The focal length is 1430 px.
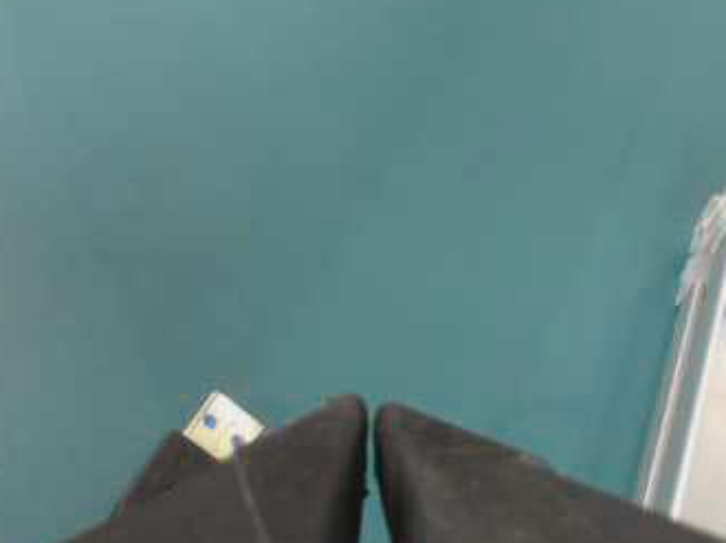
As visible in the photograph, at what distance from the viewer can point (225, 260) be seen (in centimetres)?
29.5

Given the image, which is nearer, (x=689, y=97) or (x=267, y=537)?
(x=267, y=537)

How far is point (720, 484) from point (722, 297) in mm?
47

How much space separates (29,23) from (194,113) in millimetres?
44

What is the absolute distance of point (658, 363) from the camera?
0.31 metres

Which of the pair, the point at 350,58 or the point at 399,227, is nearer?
the point at 399,227

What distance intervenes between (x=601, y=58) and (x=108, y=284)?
15.5 centimetres

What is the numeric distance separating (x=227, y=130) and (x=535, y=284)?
0.251 ft

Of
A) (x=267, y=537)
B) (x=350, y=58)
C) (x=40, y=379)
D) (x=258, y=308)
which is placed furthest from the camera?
(x=350, y=58)

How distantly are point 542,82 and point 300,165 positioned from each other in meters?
0.07

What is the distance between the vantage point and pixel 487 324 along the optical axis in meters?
0.30

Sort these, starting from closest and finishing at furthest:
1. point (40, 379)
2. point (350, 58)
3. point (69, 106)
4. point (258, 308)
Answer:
1. point (40, 379)
2. point (258, 308)
3. point (69, 106)
4. point (350, 58)

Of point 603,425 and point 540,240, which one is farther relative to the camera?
point 540,240

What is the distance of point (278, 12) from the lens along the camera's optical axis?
35.4 centimetres

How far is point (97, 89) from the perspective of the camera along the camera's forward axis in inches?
12.59

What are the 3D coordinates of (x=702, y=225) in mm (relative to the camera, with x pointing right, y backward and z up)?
(77, -326, 10)

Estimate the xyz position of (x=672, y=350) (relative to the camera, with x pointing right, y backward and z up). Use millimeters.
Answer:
(66, -305, -17)

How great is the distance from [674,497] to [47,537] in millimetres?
109

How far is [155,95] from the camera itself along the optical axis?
323 millimetres

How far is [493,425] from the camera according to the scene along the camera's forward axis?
0.931ft

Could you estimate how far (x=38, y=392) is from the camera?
0.858 ft

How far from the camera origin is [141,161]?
12.13 inches

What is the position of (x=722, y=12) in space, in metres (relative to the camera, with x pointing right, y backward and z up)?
(0.099, -0.401, 0.071)
